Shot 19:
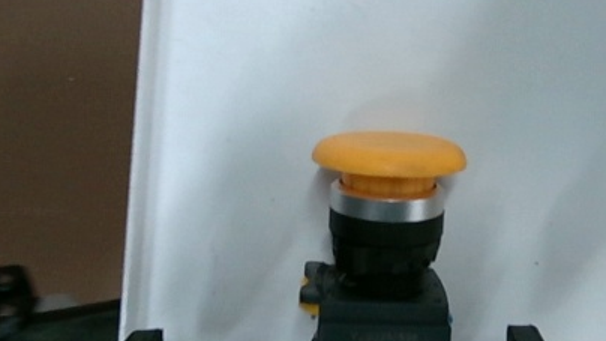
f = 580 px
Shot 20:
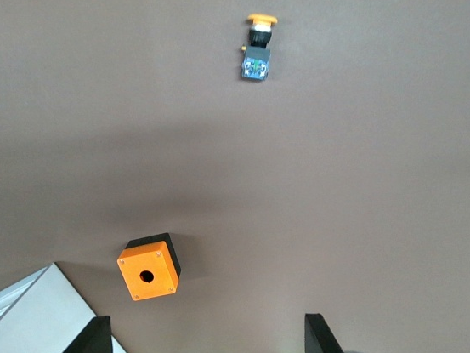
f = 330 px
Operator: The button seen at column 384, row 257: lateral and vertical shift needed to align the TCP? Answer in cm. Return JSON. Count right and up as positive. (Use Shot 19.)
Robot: {"right_cm": 1.4, "up_cm": 2.6}
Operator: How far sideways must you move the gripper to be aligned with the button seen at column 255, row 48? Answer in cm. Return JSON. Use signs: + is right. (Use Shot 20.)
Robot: {"right_cm": 4.7}
